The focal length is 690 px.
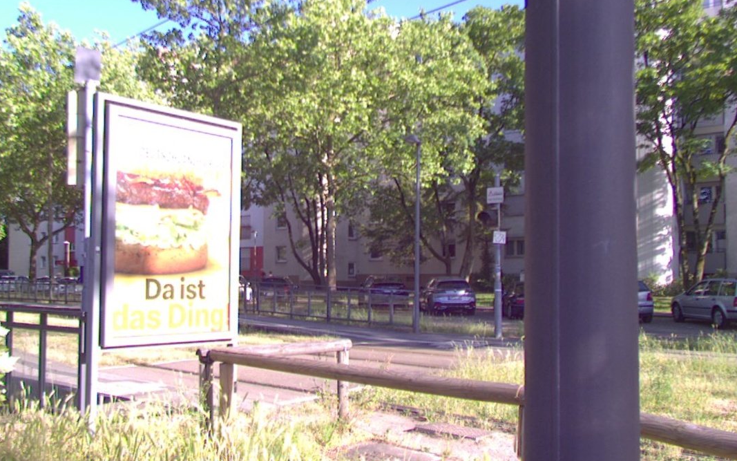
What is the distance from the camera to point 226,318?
6.07 m

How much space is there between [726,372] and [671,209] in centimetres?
3123

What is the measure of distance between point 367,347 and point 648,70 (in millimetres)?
11901

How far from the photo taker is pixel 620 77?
6.45ft

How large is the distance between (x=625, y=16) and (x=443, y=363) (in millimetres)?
9438

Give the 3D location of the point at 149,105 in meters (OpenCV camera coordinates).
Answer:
(-1.81, -0.99, 5.60)

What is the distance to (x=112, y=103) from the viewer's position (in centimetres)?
528

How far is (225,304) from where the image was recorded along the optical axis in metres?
6.10

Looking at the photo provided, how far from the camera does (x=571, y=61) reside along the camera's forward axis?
2.01m

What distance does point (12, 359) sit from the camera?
208 inches

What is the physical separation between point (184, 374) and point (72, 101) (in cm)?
401

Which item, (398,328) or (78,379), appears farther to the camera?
(398,328)

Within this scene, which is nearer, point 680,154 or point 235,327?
point 235,327

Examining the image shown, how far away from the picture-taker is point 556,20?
6.67 ft

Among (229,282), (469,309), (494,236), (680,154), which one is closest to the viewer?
(229,282)

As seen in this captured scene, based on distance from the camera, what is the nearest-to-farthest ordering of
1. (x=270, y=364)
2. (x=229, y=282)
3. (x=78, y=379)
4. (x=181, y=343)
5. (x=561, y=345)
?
1. (x=181, y=343)
2. (x=229, y=282)
3. (x=78, y=379)
4. (x=270, y=364)
5. (x=561, y=345)

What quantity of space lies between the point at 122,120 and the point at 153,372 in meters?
5.03

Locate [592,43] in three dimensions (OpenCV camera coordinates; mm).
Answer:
(621, -505, 1990)

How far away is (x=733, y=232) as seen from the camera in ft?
131

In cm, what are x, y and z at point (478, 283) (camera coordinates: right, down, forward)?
(709, 336, 4548)

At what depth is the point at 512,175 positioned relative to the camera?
40.5 m

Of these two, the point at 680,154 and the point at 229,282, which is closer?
the point at 229,282

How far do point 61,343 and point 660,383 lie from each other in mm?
11233
